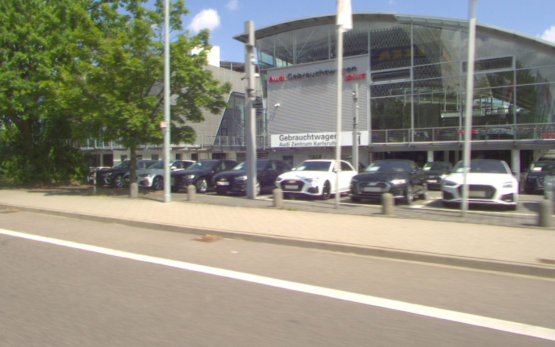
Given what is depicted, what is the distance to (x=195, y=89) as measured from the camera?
1451 cm

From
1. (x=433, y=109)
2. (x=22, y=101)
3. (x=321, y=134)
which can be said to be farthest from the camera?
(x=433, y=109)

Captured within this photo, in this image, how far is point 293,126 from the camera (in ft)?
104

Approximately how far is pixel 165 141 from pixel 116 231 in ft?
12.8

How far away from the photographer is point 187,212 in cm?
998

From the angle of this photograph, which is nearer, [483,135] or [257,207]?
[257,207]

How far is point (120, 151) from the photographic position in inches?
1697

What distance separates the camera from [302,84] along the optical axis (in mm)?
31014

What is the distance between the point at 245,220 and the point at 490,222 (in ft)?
17.0

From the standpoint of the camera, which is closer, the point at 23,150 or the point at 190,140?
the point at 190,140

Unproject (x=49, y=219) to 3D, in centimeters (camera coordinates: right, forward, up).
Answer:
(-591, 993, -114)

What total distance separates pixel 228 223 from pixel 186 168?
9.49m

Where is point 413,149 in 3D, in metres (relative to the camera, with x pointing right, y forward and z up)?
(9.40, 27.01, 1.64)

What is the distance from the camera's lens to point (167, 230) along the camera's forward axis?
8605 mm

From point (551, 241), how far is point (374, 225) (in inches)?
114

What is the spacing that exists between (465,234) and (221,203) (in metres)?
6.75

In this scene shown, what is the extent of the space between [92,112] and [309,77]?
20.6 meters

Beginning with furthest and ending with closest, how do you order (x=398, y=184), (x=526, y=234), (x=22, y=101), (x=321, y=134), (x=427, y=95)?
(x=321, y=134) > (x=427, y=95) > (x=22, y=101) > (x=398, y=184) > (x=526, y=234)

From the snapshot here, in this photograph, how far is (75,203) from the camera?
1195 cm

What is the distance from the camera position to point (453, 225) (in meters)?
7.70

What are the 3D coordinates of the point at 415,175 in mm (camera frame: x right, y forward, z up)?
(4422, 12604, -48)

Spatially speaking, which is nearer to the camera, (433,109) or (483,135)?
(483,135)

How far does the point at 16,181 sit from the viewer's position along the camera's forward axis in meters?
18.4
